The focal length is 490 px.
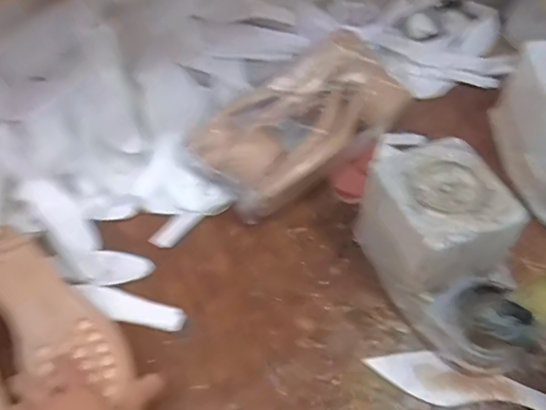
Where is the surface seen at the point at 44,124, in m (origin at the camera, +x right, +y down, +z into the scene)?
(-0.267, -0.094, 0.567)

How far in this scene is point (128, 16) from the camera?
2.047 ft

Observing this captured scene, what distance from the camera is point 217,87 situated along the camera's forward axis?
0.67 m

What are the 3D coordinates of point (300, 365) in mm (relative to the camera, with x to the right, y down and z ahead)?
(27, 155, 462)

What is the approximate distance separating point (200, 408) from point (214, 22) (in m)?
0.51

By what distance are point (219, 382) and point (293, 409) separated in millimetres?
75

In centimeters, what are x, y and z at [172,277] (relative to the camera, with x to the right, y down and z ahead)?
(-11.0, 7.9, 52.6)

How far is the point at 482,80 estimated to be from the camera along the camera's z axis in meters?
0.70

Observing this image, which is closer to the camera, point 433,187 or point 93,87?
point 433,187

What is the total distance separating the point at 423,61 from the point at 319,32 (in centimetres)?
15.6

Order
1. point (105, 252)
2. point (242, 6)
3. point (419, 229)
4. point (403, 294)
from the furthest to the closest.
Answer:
point (242, 6), point (105, 252), point (403, 294), point (419, 229)

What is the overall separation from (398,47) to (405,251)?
39.4cm

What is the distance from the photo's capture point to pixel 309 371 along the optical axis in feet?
1.50

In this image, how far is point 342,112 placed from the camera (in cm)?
55.7

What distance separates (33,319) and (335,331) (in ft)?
0.99

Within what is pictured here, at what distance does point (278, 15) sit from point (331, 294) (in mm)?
433

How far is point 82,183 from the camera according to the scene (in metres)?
0.57

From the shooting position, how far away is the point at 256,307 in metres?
0.50

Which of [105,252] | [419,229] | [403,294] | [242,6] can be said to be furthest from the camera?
[242,6]

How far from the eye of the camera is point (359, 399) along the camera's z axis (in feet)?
1.45

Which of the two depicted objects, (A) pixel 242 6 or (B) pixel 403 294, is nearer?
(B) pixel 403 294

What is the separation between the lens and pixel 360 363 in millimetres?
460

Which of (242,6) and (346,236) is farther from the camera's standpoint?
(242,6)
